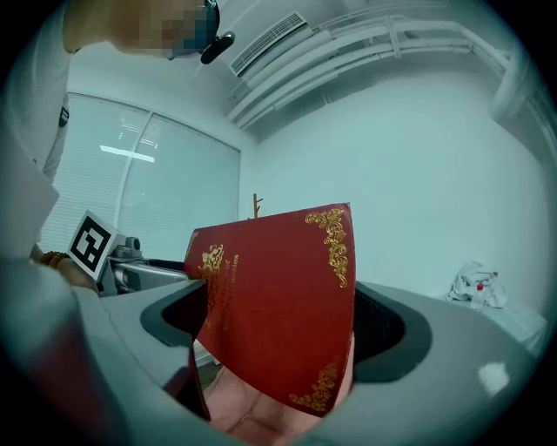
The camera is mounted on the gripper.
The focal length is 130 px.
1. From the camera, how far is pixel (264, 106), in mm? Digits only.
1221
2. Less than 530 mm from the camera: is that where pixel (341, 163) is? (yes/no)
no
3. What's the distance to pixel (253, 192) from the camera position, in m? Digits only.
1.609
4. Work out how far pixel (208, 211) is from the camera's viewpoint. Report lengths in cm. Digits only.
114.6
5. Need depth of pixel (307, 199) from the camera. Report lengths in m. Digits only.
1.189
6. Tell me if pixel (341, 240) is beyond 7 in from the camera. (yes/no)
no
